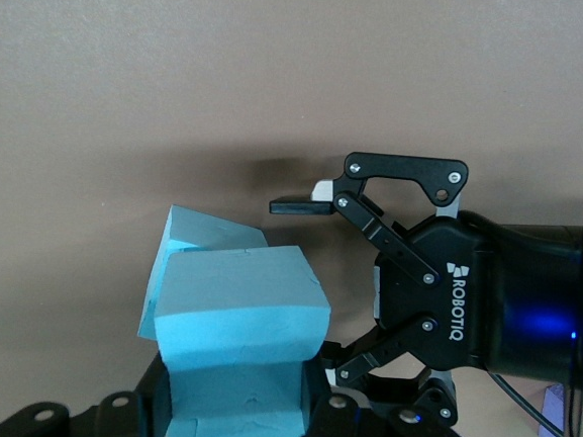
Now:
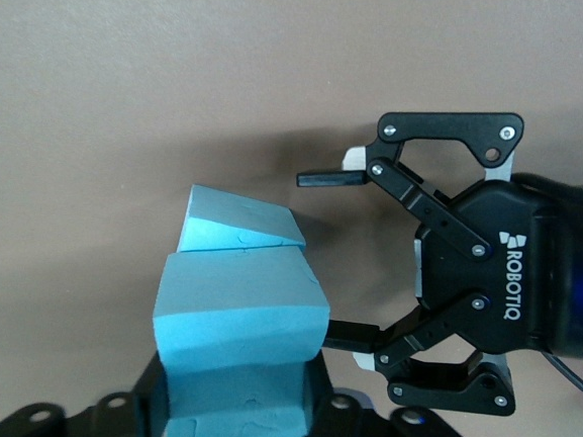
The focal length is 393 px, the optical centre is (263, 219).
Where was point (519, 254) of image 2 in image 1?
[463, 282]
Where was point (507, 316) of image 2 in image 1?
[452, 337]
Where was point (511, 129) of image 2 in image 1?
[458, 175]
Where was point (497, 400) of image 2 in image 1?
[442, 412]
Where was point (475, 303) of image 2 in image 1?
[425, 325]
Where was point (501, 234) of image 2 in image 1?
[448, 264]
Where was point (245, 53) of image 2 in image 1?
[225, 86]
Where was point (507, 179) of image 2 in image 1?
[454, 216]
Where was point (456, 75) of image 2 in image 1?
[416, 116]
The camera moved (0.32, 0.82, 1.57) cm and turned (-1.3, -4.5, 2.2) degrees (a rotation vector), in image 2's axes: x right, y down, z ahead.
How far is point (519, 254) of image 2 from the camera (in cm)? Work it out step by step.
In image 1: (463, 282)
Lens distortion: small
Without the rotation = (463, 282) rotated by (1.3, 4.5, -2.2) degrees = (505, 267)
Parallax in x = 505 - 519 = -14 px
Pixels from centre = 505 - 263 = 242 px
Depth = (focal length * move right - pixels from centre * move ahead) / parallax = (393 * 0.32 - 242 * 1.57) / (-14) = (125.76 - 379.94) / (-14) = -254.18 / (-14) = 18.2 cm
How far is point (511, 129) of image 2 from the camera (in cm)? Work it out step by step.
In image 1: (458, 175)
Lens distortion: small
Without the rotation = (458, 175) rotated by (1.3, 4.5, -2.2) degrees = (497, 155)
Parallax in y = 155 - 129 = 26 px
Pixels from centre = 155 - 219 = -64 px
Depth = (focal length * move down - pixels from centre * move ahead) / parallax = (393 * 0.82 - (-64) * 1.57) / 26 = (322.26 - (-100.48)) / 26 = 422.74 / 26 = 16.3 cm
